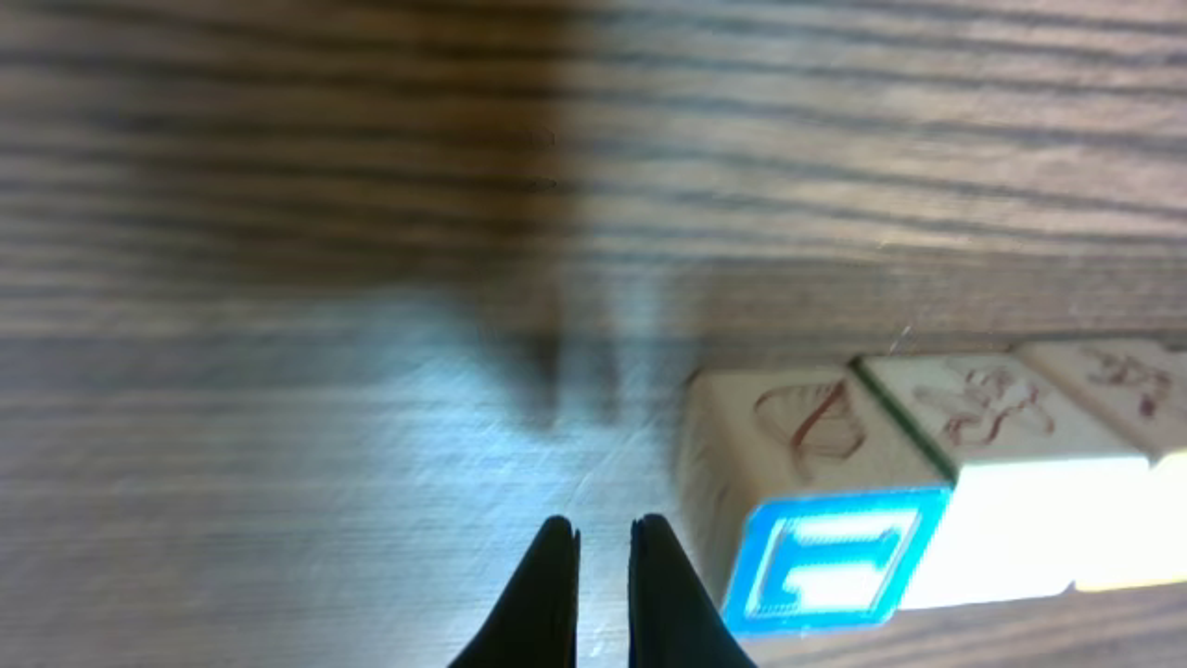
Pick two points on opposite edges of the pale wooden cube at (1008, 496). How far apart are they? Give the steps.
Physical span ~ 4.0 cm
Opposite edges: (995, 355), (1018, 597)
Span in pixels = sqrt((1018 - 995)**2 + (597 - 355)**2) = 243 px
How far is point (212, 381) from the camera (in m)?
0.093
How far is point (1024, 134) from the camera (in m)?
0.088
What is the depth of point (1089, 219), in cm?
9.8
